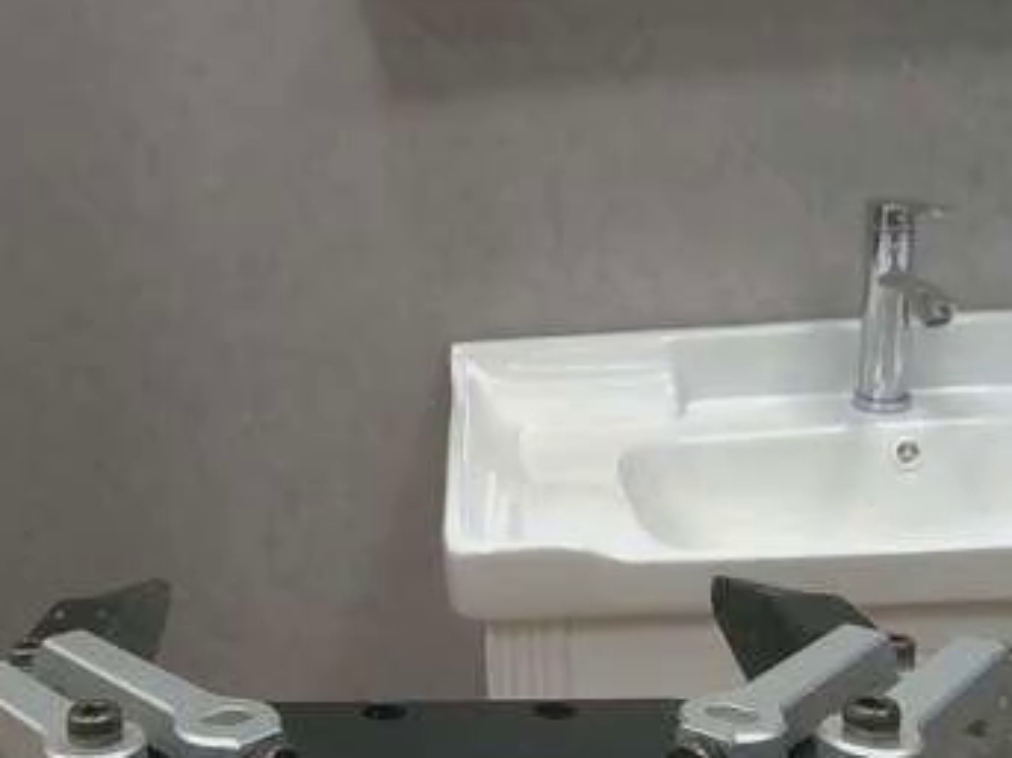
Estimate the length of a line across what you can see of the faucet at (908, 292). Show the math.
Actual size ≈ 19.2 cm
Opposite edges: (899, 411), (916, 202)
Size in the image = √((916 − 899)² + (411 − 202)²) = 210 px
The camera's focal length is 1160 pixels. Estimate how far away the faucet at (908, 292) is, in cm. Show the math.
Depth = focal length × actual size ÷ size in the image = 1160 × 19.2 ÷ 210 = 106.1 cm
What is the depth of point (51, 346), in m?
1.170
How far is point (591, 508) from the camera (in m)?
0.906
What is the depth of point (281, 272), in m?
1.146
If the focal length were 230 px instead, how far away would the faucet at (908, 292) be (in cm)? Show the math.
Depth = focal length × actual size ÷ size in the image = 230 × 19.2 ÷ 210 = 21.0 cm
